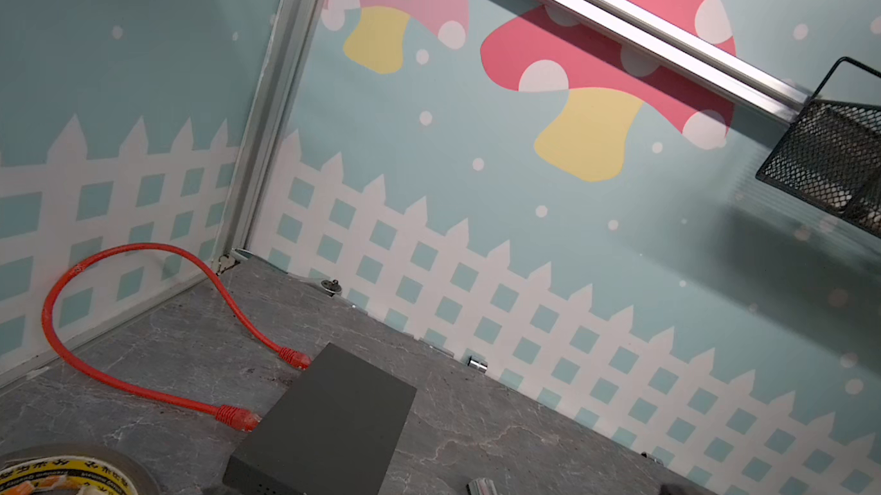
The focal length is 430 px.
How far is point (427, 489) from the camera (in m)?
0.365
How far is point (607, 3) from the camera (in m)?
0.444
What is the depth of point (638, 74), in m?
0.487
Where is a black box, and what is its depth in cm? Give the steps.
Pixel: (310, 465)
Endpoints: (270, 410), (386, 470)
Size in pixels = √((386 - 270)² + (470 - 410)²) = 131 px
Physical size ≈ 9.8 cm
Distance = focal length · physical size / size in pixels = 430 · 9.8 / 131 = 32.2 cm
